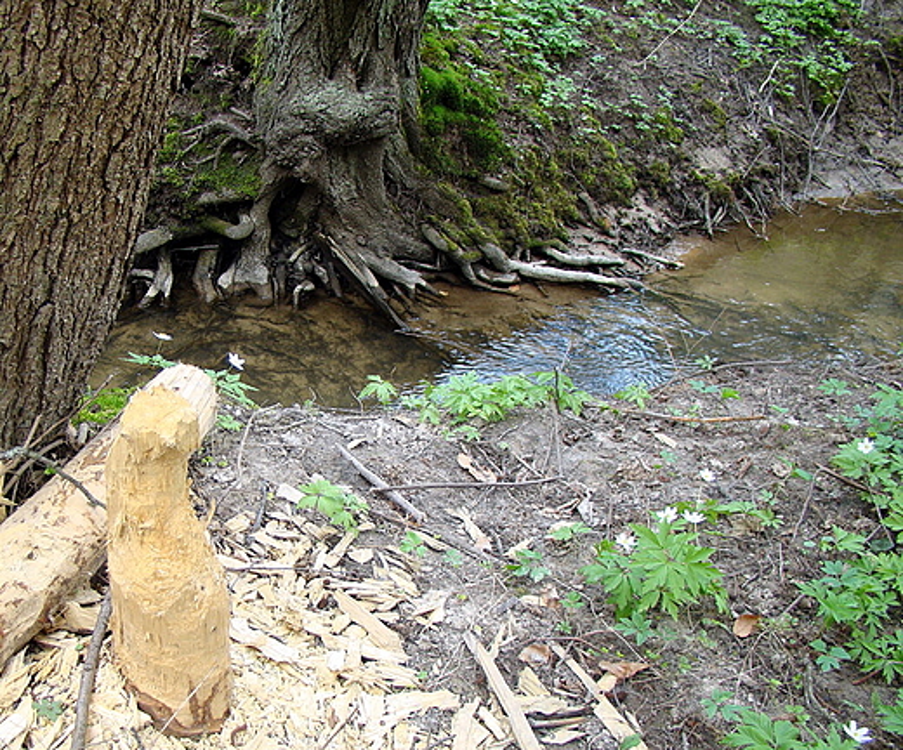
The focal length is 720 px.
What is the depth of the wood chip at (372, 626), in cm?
255.9
